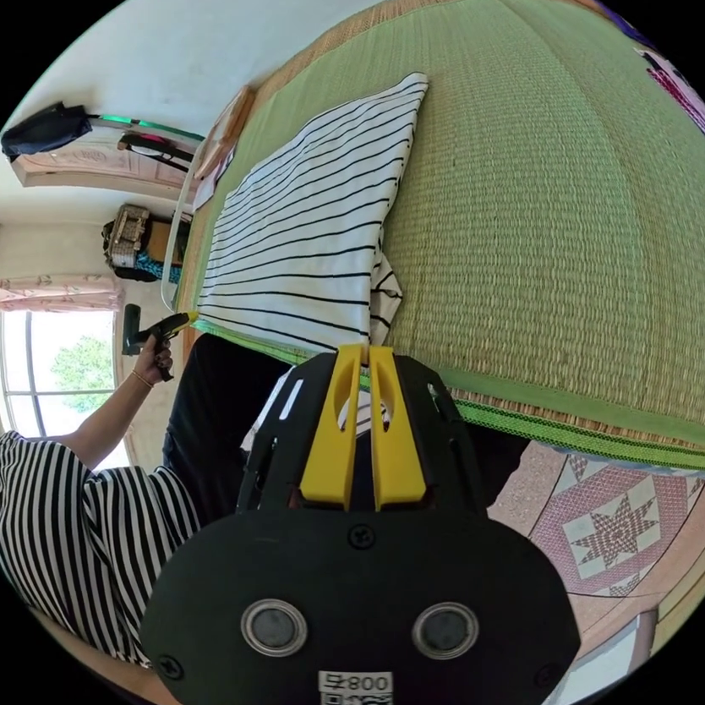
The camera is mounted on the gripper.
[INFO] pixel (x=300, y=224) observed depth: 11 inches.
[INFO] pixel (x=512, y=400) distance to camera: 6 inches.
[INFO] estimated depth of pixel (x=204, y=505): 13 inches.
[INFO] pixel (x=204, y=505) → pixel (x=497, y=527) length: 19 inches.
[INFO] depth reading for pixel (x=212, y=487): 14 inches.
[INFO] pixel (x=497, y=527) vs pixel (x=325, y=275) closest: Pixel (x=497, y=527).
